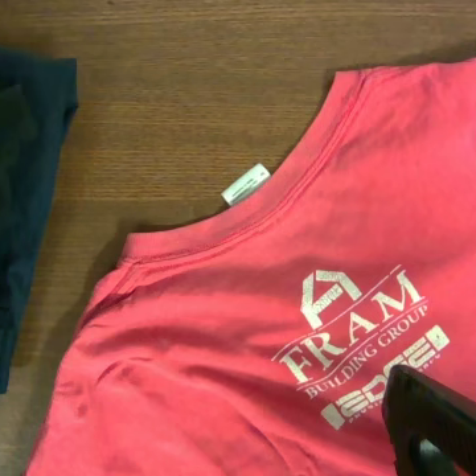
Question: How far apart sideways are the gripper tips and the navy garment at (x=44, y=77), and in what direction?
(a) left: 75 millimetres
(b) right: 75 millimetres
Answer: (a)

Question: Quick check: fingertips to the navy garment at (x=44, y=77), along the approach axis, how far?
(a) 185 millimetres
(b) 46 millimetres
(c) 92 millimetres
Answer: (a)

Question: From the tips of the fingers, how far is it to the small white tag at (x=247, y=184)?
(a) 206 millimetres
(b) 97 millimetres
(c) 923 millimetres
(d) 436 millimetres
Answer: (a)

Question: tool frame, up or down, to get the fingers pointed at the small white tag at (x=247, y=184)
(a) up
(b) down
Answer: (b)

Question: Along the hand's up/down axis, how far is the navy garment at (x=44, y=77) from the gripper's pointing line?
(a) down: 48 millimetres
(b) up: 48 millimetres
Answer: (b)

